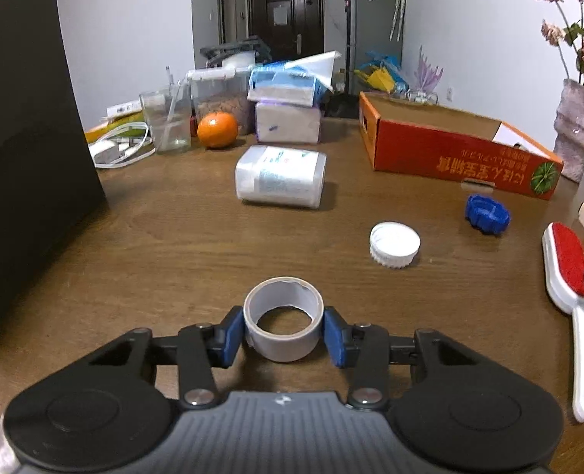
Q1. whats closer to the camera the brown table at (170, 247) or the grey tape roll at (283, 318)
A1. The grey tape roll

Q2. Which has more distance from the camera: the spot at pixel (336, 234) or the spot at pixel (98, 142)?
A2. The spot at pixel (98, 142)

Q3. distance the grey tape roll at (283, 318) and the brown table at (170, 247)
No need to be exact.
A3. 13 centimeters

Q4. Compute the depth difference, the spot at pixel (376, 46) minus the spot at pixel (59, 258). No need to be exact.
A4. 215 centimeters

